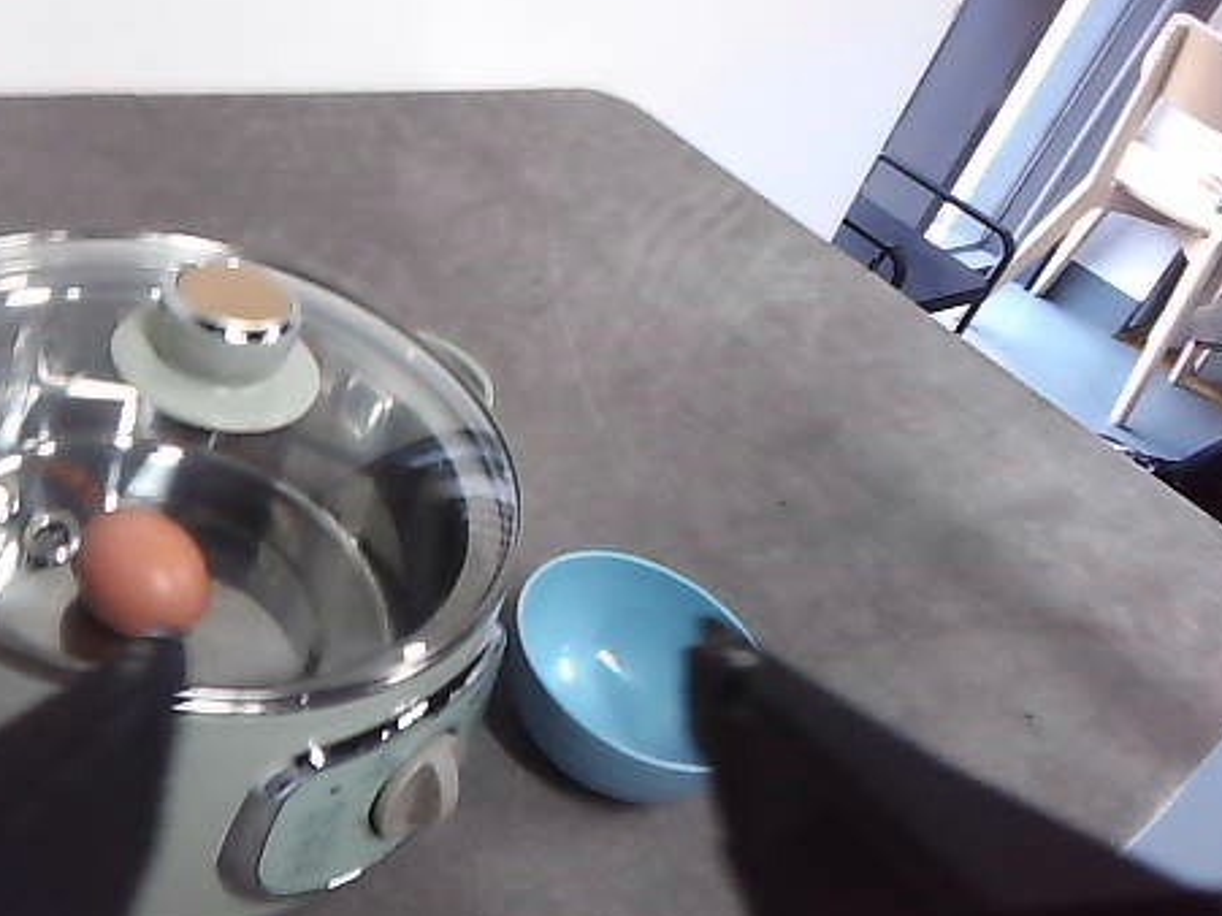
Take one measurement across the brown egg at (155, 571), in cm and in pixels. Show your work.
Physical span ~ 5.0 cm
Edge pixels: (74, 571), (207, 571)
Span in the image = 207 - 74 = 133 px
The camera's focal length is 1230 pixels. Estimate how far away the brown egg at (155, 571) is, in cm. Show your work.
Distance = focal length * physical span / span in the image = 1230 * 5.0 / 133 = 46.2 cm
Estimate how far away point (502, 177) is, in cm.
104.2
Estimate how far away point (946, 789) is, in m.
0.08
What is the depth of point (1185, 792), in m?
0.68
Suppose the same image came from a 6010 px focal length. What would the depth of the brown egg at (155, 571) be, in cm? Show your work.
Distance = focal length * physical span / span in the image = 6010 * 5.0 / 133 = 225.9 cm
